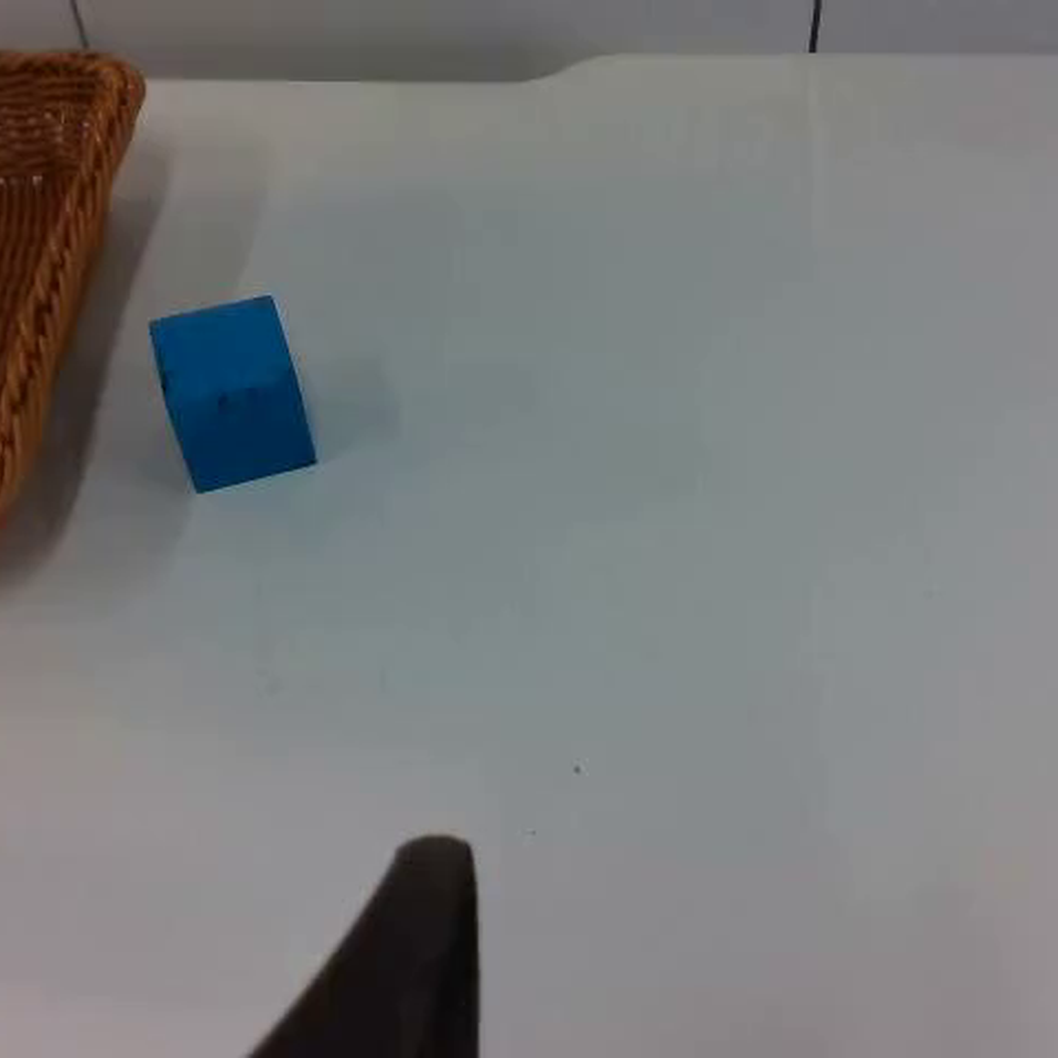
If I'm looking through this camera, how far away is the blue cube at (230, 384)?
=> about 499 mm
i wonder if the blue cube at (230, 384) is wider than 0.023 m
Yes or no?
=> yes
